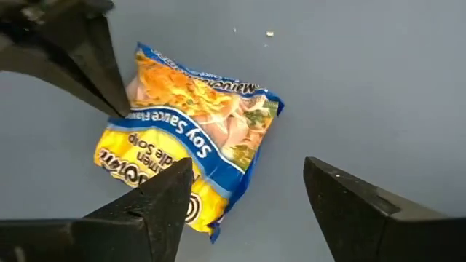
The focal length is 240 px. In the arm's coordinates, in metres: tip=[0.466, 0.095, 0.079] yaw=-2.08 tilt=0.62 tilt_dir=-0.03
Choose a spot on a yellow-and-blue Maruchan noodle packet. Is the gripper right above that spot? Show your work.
Yellow-and-blue Maruchan noodle packet: at (202, 113)
Spot straight below the gripper: (275, 171)
Offset right in the picture ~ -0.044 m
Offset up in the picture ~ 0.038 m
Picture right, in the arm's axes = (cos(yaw), sin(yaw)) = (cos(-2.08), sin(-2.08)) = (-0.487, -0.873)
Picture up, in the arm's axes = (-sin(yaw), cos(yaw)) = (0.873, -0.487)
Move = offset right * picture right + offset up * picture up = -0.044 * (-0.487, -0.873) + 0.038 * (0.873, -0.487) = (0.055, 0.020) m
Target = tip + move = (0.466, 0.095) + (0.055, 0.020) = (0.521, 0.115) m
Length of the move = sqrt(0.055**2 + 0.020**2) = 0.059 m
Lined up (within 0.02 m)? 0.059 >= 0.02, so no
